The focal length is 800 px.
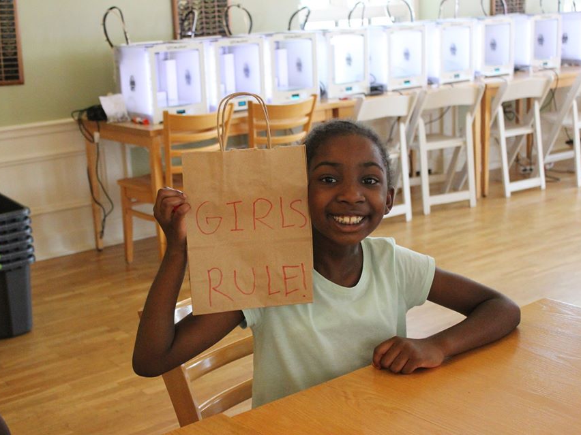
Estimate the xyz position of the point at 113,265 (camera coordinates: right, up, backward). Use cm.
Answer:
(-89, -24, -403)

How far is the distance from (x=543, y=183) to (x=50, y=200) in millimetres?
3101

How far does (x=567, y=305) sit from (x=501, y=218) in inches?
132

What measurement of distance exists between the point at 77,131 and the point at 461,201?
94.2 inches

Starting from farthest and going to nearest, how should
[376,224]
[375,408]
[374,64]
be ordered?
[374,64]
[376,224]
[375,408]

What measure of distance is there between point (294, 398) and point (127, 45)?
10.8ft

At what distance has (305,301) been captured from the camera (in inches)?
42.2

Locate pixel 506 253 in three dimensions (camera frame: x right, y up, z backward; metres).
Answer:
(1.04, -0.17, -3.90)

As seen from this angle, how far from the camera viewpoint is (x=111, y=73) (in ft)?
14.2

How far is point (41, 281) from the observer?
3.84m

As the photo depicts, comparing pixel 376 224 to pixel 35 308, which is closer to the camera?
pixel 376 224

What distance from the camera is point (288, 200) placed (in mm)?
1053

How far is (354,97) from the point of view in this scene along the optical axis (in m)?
4.74

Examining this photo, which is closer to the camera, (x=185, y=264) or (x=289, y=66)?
(x=185, y=264)

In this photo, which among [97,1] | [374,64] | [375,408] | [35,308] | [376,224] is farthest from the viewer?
[374,64]

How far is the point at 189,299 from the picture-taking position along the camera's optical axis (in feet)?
4.34

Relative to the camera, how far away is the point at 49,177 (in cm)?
421

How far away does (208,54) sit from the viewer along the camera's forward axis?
4123 mm

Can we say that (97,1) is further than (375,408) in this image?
Yes

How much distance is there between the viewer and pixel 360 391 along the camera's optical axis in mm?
1046

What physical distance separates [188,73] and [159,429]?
7.32 ft

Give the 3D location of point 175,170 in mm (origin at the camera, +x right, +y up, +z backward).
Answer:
(-544, 223, -3804)

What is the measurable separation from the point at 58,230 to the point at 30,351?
1.42 m
